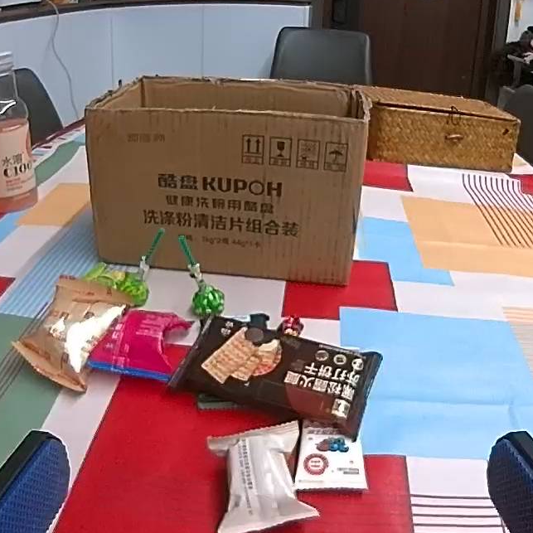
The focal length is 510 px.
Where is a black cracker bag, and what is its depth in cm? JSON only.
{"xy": [279, 370], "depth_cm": 30.7}
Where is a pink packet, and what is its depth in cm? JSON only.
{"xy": [138, 346], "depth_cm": 32.4}
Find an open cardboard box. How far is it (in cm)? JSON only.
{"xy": [225, 184], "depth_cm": 39.7}
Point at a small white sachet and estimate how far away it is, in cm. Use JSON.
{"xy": [331, 457], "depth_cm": 27.3}
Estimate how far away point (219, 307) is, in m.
0.388
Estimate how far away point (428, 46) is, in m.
2.368
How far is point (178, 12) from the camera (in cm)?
196.2
